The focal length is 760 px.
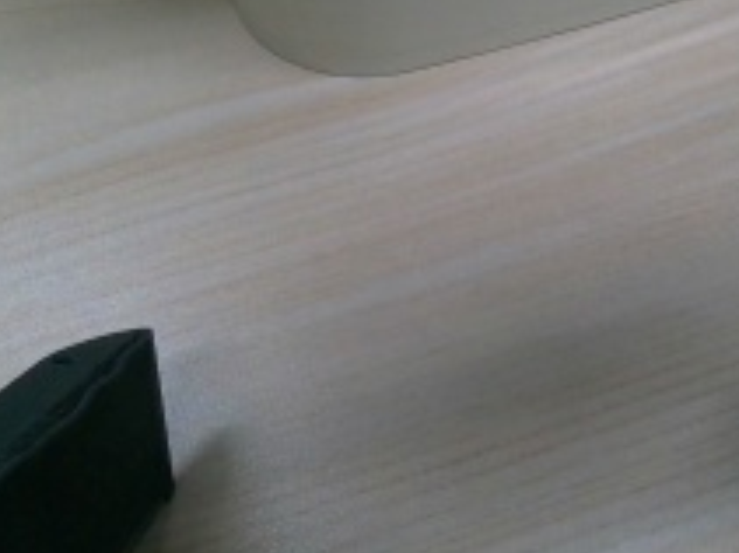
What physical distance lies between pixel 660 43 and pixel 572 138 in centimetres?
2.8

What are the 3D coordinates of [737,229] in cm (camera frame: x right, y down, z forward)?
(5.6, -0.7, 11.2)

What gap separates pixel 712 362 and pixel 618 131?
4.3cm

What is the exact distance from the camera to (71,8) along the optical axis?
5.78 inches

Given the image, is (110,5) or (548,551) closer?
(548,551)

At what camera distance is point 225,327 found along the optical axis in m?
0.11

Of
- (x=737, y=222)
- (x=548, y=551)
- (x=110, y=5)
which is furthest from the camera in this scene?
(x=110, y=5)

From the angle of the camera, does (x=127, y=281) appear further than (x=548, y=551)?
Yes

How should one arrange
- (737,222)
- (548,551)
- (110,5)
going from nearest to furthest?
(548,551)
(737,222)
(110,5)

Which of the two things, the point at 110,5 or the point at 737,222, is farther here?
the point at 110,5

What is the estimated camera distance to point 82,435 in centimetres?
7.3

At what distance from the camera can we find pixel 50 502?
0.07m

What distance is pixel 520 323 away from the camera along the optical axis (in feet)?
0.35

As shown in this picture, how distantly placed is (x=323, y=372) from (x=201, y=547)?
0.03 metres

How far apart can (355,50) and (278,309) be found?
4.7 centimetres

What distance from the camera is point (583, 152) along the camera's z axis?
0.399ft

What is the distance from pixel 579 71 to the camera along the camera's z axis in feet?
0.43

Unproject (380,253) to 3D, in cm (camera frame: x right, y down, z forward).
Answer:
(0.2, -0.3, 11.5)

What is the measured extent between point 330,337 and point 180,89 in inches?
2.18

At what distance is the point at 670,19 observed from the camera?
0.14 metres

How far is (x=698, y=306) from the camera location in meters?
0.11

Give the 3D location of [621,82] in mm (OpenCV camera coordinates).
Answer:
(43, -33, 128)

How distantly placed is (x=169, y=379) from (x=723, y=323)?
0.08 metres
